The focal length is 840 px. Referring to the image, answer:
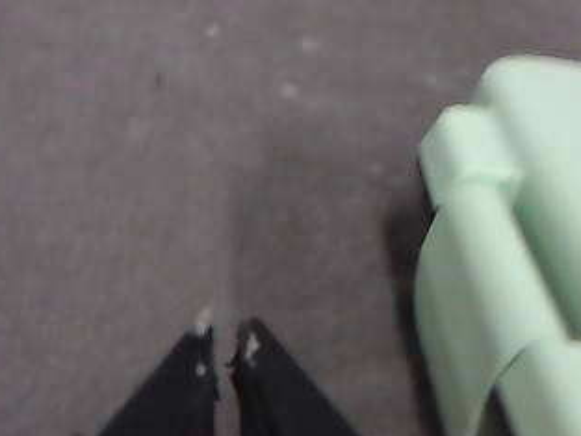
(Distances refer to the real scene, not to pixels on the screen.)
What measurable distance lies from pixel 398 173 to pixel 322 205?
2.23 inches

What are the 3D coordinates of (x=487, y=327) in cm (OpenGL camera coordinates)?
(5.6, -3.1, -25.0)

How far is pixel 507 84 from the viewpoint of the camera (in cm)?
33.7

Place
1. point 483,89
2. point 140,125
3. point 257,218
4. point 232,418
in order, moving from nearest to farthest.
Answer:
point 232,418
point 483,89
point 257,218
point 140,125

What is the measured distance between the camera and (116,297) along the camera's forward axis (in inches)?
12.76

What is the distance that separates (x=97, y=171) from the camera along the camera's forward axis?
386mm

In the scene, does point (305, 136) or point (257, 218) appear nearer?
point (257, 218)

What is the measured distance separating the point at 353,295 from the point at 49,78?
211 millimetres

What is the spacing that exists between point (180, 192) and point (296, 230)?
56mm

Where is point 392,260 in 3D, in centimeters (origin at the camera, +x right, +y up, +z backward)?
(4.5, -1.8, -37.7)

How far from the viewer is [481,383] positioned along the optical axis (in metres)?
0.249

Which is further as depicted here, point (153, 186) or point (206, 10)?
point (206, 10)

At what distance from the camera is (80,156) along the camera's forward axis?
393 mm

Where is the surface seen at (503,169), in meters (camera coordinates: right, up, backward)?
(0.073, 0.017, -0.294)

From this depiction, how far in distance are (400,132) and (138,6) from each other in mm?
200

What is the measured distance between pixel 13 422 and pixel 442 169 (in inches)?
6.65

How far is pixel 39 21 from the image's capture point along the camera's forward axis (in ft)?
1.644

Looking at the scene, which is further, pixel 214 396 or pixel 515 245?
pixel 515 245

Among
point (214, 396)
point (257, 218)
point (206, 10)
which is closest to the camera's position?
point (214, 396)

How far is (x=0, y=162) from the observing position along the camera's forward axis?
14.87 inches

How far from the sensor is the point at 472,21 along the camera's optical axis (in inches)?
24.98

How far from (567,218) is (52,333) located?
0.179 metres

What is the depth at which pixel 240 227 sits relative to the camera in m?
0.376
